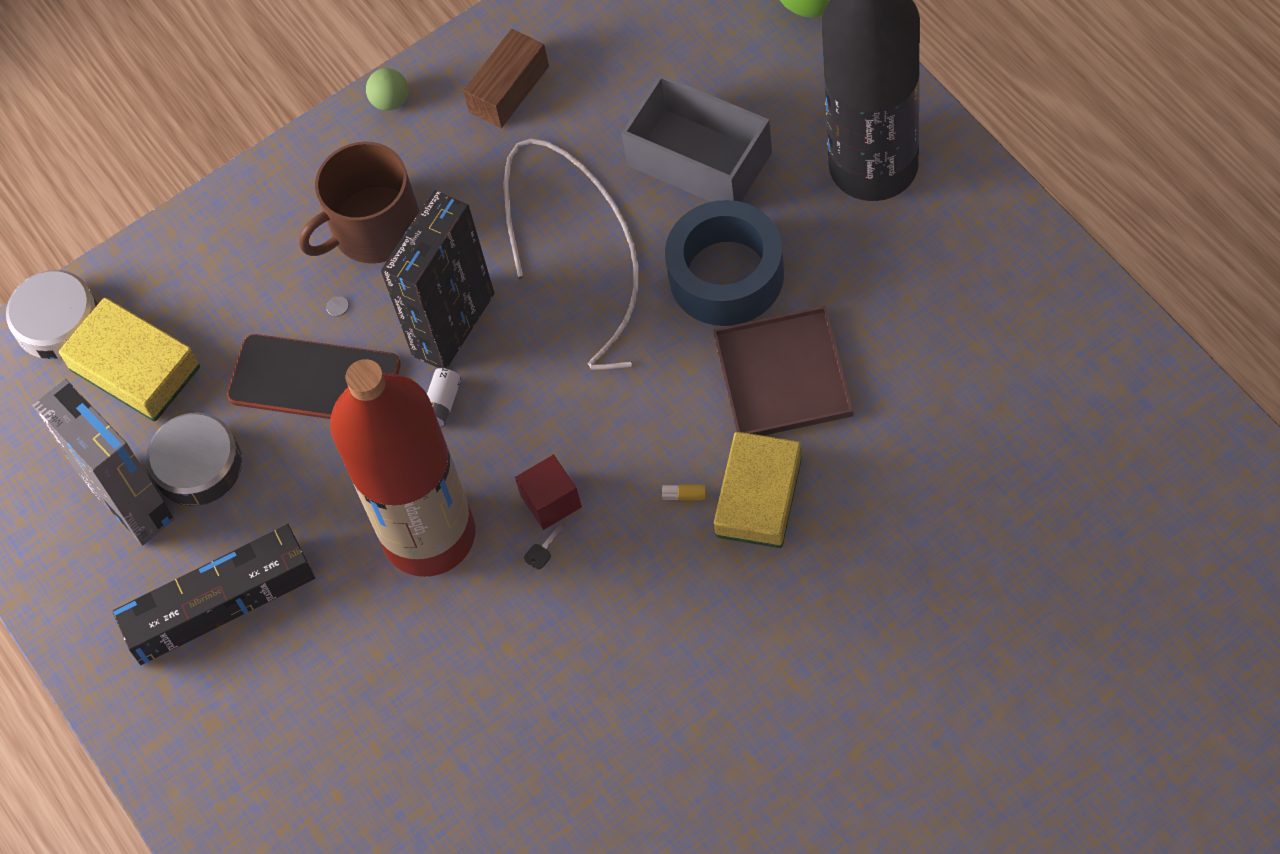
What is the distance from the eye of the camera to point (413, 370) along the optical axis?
2385 mm

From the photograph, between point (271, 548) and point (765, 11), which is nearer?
point (271, 548)

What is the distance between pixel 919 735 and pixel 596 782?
28.5cm

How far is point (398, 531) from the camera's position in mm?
2198

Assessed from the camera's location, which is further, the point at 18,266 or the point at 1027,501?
the point at 18,266

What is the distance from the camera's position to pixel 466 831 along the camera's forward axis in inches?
85.50

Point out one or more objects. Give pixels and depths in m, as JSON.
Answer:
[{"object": "bin", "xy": [696, 141], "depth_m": 2.469}]

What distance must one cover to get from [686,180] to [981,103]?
1.103 m

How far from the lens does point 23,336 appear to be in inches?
94.61

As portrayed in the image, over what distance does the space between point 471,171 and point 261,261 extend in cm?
22.6

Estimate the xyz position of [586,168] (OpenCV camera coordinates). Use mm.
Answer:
(-53, -256, 2465)

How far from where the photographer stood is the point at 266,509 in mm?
2333

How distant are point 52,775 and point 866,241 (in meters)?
1.334

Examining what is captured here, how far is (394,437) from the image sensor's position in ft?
6.779

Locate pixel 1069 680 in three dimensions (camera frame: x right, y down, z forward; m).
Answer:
(0.376, 0.222, 2.182)

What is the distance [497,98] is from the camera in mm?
2470

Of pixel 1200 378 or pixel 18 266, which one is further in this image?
pixel 18 266

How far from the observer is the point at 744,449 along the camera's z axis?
2280mm
